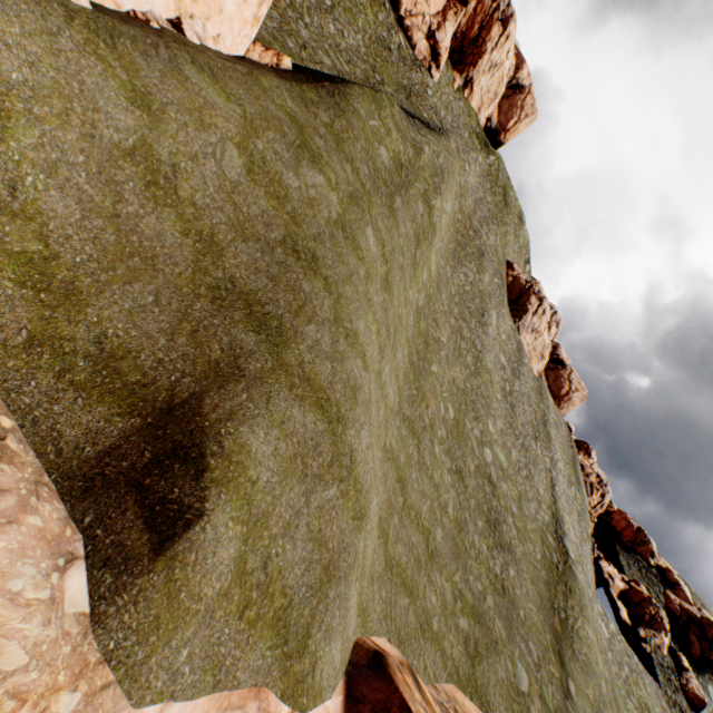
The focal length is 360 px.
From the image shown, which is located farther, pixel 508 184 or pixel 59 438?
pixel 508 184

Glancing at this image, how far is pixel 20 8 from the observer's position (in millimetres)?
6789

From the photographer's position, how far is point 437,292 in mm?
28703

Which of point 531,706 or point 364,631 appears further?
point 531,706

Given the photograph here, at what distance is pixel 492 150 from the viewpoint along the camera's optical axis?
59188 mm

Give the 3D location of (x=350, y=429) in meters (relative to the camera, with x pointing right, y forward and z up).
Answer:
(-0.19, 10.81, -2.21)

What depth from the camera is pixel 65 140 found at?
7.22 m

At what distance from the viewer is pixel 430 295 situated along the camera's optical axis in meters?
26.6

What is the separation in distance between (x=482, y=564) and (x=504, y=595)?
2.38m

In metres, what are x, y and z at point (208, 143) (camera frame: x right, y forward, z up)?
(-4.14, 10.01, 5.99)

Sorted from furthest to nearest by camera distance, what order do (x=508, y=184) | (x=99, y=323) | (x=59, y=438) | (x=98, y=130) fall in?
(x=508, y=184), (x=98, y=130), (x=99, y=323), (x=59, y=438)

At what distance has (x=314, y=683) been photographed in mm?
8805

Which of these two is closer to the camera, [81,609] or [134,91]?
[81,609]

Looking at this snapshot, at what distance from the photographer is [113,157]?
8.00 meters

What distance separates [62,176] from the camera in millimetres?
7188

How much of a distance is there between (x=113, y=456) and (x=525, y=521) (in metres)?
30.6

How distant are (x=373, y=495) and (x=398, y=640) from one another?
6230mm

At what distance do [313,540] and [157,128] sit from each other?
36.6 feet

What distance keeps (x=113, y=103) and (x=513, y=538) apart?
30.8 m

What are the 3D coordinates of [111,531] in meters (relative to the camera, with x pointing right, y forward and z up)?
(-4.10, 5.98, -2.94)

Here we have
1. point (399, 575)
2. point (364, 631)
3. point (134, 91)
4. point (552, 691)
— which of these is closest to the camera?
point (134, 91)

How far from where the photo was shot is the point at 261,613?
312 inches

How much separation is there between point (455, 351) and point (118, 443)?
26284mm
